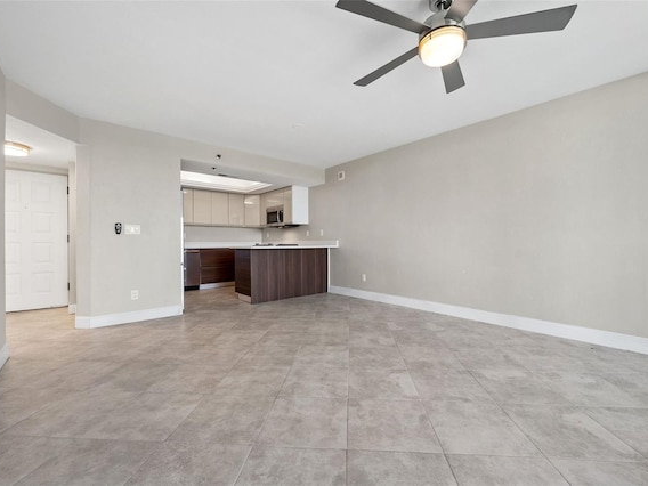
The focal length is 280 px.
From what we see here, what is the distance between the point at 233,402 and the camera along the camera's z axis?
5.94 ft

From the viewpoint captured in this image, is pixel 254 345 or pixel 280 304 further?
pixel 280 304

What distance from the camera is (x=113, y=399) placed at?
6.11ft

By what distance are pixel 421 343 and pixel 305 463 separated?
185cm

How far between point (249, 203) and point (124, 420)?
237 inches

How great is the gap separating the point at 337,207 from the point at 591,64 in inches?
156

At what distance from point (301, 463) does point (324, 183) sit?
513cm

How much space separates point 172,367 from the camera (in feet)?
7.65

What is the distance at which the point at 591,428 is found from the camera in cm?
148

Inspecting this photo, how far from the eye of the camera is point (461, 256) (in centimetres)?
372

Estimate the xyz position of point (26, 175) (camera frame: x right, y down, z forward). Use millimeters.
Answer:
(-4394, -1005, 4276)

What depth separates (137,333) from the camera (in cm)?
324

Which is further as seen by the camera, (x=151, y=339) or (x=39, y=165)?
(x=39, y=165)

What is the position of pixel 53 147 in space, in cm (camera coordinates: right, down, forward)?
(-329, -116, 350)

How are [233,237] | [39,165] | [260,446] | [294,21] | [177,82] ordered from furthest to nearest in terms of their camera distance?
1. [233,237]
2. [39,165]
3. [177,82]
4. [294,21]
5. [260,446]

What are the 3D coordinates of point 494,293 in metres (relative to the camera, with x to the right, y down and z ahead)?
(2.13, 0.63, 3.41)

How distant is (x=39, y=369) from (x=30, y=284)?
287 centimetres

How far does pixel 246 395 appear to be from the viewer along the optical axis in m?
1.89

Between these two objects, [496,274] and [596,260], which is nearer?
[596,260]

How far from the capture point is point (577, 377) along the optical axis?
206 cm

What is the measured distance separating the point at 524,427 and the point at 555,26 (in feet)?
7.52

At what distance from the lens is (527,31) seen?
1643mm

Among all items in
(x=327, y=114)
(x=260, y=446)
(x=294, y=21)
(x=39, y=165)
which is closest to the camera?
(x=260, y=446)
